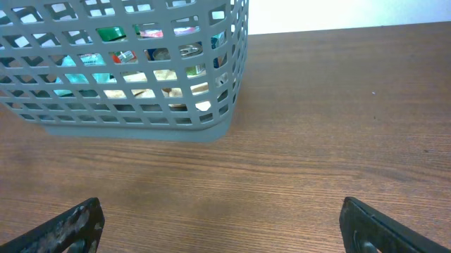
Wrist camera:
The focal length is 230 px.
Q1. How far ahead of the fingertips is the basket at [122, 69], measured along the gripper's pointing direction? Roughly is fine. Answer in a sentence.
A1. Along the gripper's pointing direction, the basket at [122, 69] lies ahead of the fingertips by 16 cm.

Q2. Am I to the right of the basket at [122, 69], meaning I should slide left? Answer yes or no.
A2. yes

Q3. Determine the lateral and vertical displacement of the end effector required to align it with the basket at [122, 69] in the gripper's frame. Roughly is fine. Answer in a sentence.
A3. Move the gripper 10 cm to the left and 3 cm up.

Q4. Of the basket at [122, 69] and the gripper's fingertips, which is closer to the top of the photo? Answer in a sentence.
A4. The basket at [122, 69] is nearer the top of the photo than the gripper's fingertips.

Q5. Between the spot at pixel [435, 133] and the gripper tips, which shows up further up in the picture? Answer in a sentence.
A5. The spot at pixel [435, 133] is further up in the picture.

